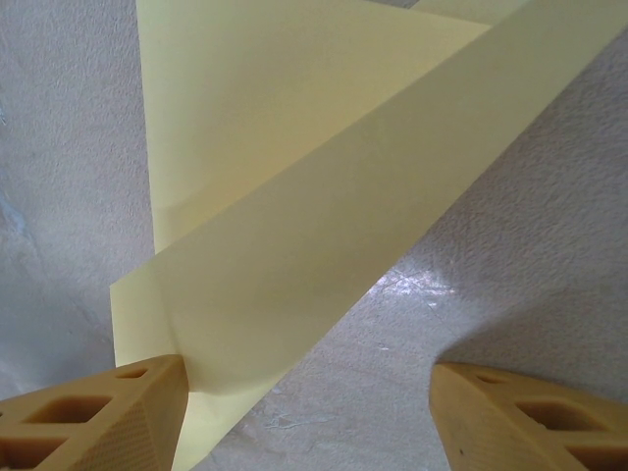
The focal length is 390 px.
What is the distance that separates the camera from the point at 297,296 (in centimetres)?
9.3

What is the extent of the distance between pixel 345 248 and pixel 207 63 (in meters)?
0.05

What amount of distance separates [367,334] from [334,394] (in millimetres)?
27

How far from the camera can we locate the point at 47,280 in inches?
5.90

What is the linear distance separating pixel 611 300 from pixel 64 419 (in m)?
0.10

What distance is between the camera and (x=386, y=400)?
0.10 metres

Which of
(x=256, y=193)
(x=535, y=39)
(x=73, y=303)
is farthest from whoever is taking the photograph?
(x=73, y=303)

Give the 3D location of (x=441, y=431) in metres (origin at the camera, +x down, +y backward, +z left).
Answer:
(0.049, -0.094, -0.032)

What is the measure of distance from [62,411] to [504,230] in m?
0.09

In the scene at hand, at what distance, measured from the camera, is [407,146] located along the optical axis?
6.9 cm

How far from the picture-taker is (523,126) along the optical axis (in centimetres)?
6.0

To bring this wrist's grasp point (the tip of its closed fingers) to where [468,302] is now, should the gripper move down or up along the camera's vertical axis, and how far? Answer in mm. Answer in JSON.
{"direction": "up", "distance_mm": 20}

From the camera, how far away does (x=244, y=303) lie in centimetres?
9.9

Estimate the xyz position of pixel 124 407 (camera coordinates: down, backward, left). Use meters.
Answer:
(0.031, -0.067, 0.033)

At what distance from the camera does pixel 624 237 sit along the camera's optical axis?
0.202ft

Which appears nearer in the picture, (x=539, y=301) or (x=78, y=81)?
(x=539, y=301)

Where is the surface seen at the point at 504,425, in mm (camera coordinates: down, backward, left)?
(32, -64, -32)

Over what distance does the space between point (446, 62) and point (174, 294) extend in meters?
0.09

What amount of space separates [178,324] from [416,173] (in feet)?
0.26

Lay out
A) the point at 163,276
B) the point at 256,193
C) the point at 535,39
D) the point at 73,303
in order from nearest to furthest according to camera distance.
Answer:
the point at 535,39
the point at 256,193
the point at 163,276
the point at 73,303

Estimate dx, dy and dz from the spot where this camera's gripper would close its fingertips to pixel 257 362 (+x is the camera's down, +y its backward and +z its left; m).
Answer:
(0.002, -0.013, 0.016)

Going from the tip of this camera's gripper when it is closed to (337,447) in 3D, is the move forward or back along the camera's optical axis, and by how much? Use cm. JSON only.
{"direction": "forward", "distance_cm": 2.5}

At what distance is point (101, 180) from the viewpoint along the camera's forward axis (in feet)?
0.36

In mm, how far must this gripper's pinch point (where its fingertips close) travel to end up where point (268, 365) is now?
19

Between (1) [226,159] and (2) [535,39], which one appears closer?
(2) [535,39]

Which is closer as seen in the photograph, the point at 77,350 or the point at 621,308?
the point at 621,308

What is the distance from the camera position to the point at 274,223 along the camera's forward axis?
0.09 metres
